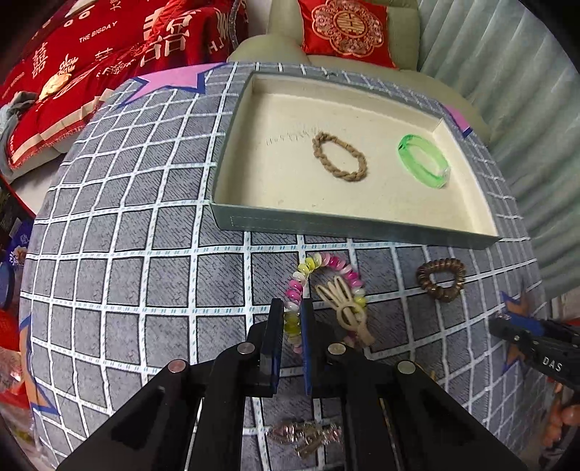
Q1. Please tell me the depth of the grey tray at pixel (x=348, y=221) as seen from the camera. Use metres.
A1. 0.146

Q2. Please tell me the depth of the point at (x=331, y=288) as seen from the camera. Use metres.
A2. 0.148

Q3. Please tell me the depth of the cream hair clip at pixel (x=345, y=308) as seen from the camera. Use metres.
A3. 0.141

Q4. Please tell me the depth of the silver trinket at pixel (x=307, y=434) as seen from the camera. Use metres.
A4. 0.112

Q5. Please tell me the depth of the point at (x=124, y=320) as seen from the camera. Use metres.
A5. 0.123

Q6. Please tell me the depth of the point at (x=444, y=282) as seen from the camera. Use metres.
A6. 0.174

